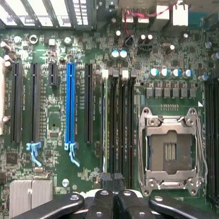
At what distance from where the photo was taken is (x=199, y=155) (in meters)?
0.215

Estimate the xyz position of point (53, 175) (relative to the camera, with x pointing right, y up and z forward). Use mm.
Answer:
(-65, -77, 203)

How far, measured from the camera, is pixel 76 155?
20.7 cm

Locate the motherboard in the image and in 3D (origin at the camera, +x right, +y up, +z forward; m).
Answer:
(58, 114), at (-0.059, -0.006, 0.208)

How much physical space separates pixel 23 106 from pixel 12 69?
4.3 cm

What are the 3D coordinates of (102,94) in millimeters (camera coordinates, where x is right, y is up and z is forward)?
(-8, 18, 211)

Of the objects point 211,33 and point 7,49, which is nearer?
point 7,49

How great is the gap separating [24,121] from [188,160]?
0.648 ft

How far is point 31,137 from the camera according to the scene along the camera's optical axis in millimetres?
196

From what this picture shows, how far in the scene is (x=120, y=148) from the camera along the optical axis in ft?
0.683

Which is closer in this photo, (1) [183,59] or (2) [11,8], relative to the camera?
(2) [11,8]

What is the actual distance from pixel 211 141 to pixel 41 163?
202mm

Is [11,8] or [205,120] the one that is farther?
[205,120]

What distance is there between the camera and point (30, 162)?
0.663ft

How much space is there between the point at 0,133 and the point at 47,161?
0.199ft

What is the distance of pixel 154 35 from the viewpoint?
0.222 metres

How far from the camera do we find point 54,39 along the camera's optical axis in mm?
212

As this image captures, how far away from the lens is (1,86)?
0.196 m

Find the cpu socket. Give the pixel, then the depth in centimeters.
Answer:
(170, 152), 21.3 centimeters
